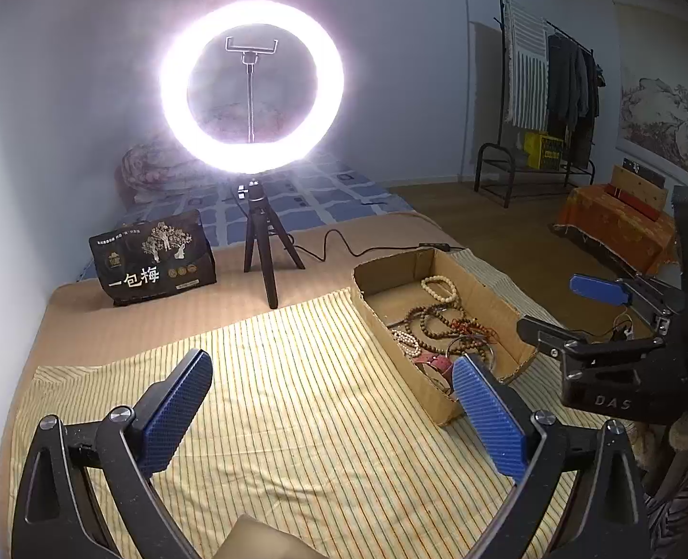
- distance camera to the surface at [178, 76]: 29.0cm
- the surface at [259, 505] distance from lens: 22.1cm
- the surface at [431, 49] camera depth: 146.6cm
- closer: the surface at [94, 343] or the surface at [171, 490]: the surface at [171, 490]
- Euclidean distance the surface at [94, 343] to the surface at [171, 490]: 31.8cm
